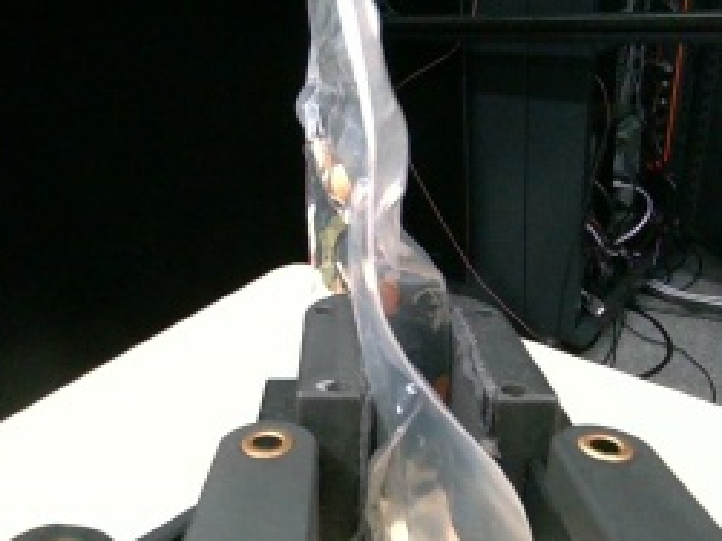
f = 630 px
1. Determine the distance from pixel (585,136) to pixel (268,292). I need it in meters.
0.87 m
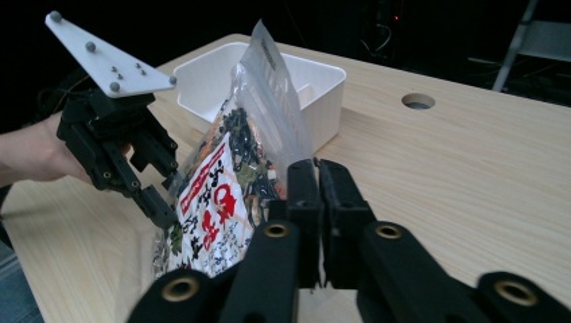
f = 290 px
2. Determine the distance from pixel (78,194) to pixel (22,296). I need it in meters.
0.88 m
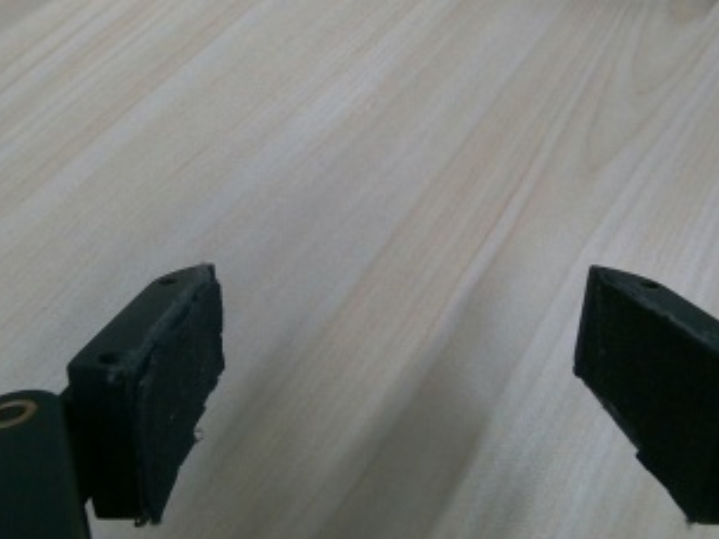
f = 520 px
3. Determine the distance from pixel (705,502) to pixel (710,109). I need it in meters.
0.16 m
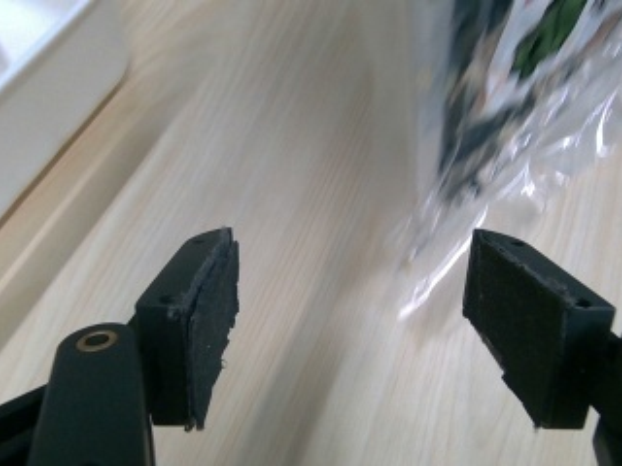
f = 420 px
4. Determine the distance from pixel (96,24) to pixel (591,113). I need it in meters.
0.22 m
